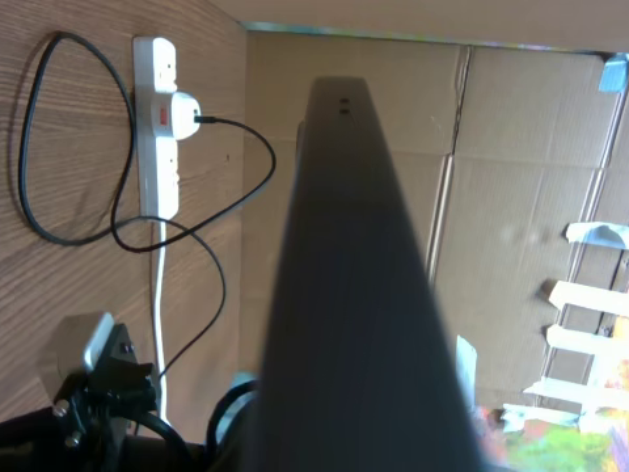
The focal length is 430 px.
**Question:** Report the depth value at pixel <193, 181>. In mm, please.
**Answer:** 661

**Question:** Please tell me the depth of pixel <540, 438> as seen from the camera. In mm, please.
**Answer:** 1100

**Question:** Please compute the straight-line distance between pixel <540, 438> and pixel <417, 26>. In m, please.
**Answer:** 1.042

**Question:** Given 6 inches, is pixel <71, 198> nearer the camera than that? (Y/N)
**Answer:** N.

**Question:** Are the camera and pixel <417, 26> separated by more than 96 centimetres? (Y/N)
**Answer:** N.

